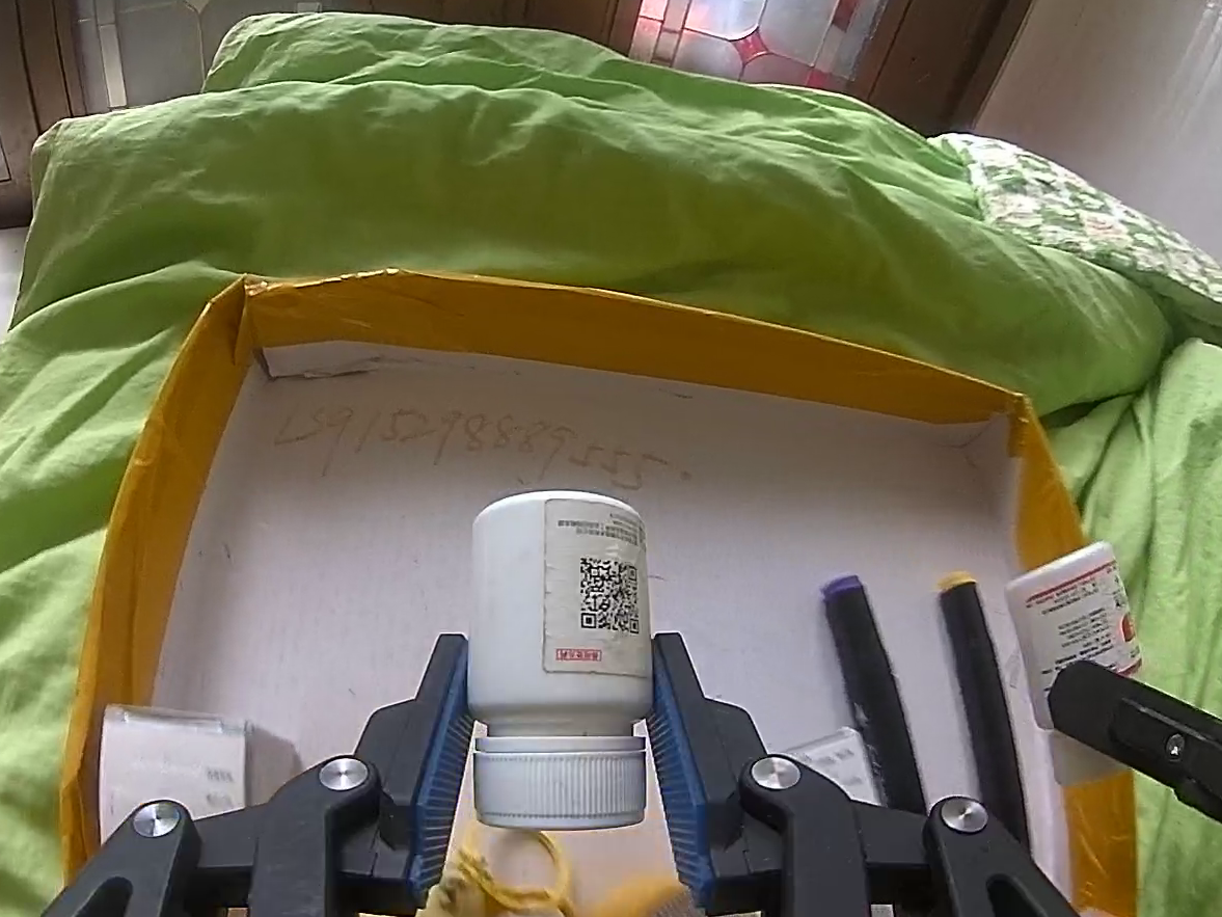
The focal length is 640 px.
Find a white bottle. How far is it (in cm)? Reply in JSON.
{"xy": [555, 608], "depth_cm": 9.9}
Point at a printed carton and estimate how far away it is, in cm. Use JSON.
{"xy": [836, 757], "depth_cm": 13.8}
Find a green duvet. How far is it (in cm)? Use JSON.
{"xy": [536, 157], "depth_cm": 23.8}
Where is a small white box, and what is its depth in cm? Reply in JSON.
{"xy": [175, 762], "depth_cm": 9.8}
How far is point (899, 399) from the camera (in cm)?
22.9
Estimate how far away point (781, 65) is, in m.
0.77
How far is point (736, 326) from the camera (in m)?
0.20
